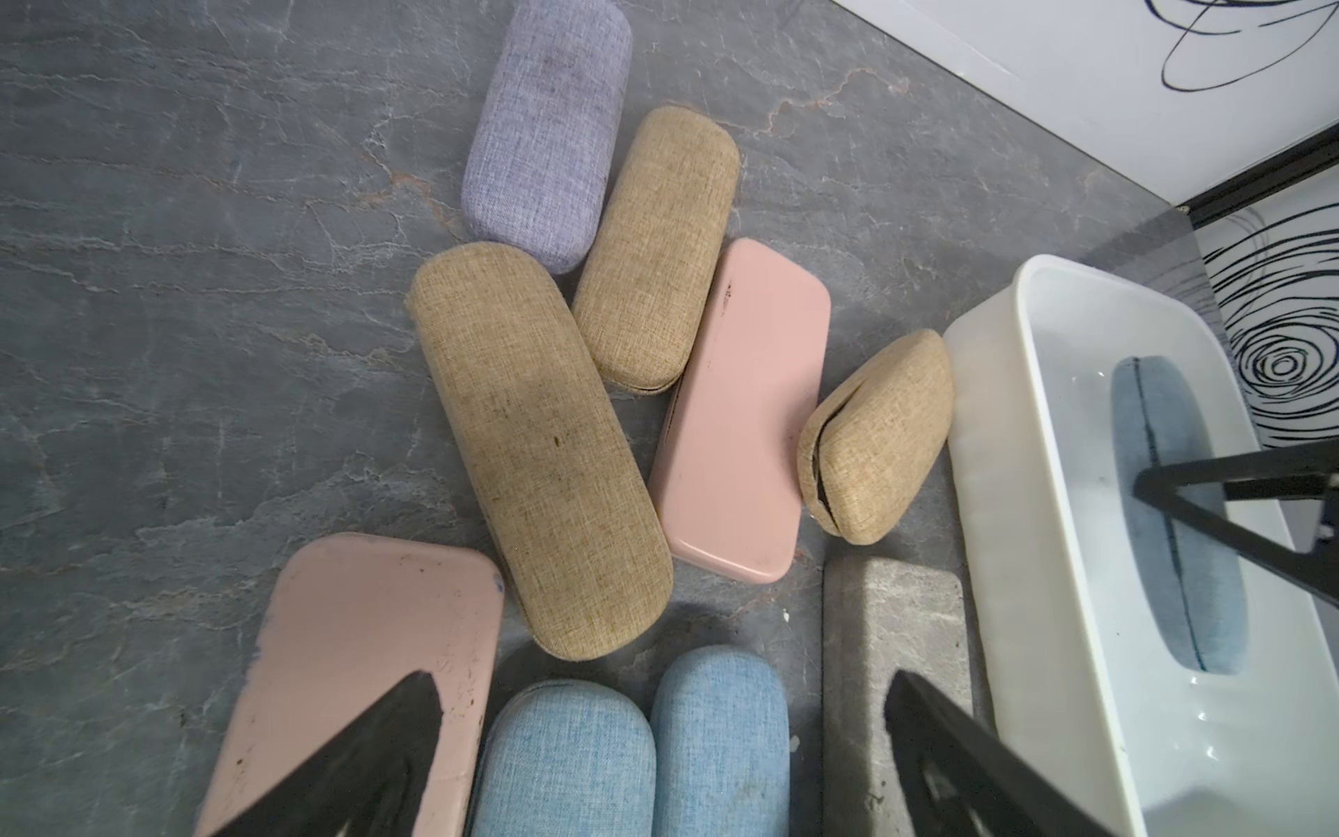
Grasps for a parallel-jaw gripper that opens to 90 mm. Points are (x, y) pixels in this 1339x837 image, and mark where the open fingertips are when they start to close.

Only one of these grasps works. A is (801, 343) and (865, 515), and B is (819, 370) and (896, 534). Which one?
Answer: B

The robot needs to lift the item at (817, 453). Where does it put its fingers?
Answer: [[829, 357], [923, 498]]

